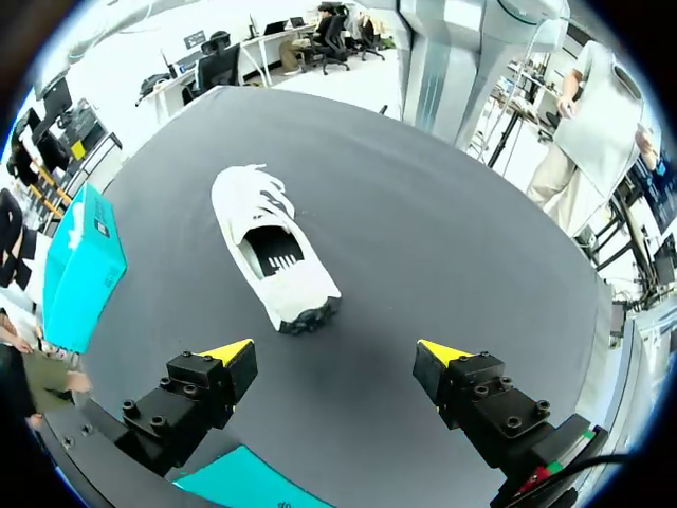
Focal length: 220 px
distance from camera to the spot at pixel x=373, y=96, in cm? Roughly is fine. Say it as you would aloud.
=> One hundred ninety centimetres.
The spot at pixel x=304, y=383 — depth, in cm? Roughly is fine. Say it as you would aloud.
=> Twenty-four centimetres.
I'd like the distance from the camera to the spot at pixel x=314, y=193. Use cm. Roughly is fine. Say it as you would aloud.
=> Thirty-five centimetres.
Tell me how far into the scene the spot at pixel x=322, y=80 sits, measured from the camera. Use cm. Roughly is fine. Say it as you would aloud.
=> Two hundred fifteen centimetres.
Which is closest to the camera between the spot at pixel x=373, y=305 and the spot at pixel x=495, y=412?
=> The spot at pixel x=495, y=412.
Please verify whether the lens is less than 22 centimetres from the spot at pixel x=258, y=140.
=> No.
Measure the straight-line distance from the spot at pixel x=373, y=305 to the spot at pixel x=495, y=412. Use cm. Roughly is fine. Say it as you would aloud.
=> Twenty-three centimetres.
